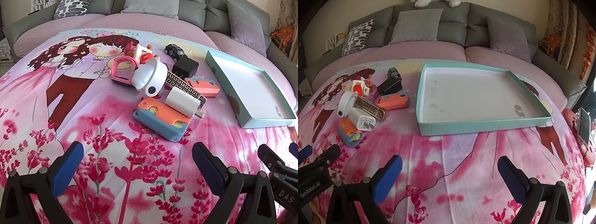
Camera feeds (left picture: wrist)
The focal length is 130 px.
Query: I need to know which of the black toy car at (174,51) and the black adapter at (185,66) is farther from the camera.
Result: black toy car
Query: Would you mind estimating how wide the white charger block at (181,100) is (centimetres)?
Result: 2.6
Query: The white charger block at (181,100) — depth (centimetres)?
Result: 15.6
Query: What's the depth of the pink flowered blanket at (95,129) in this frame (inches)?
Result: 6.1
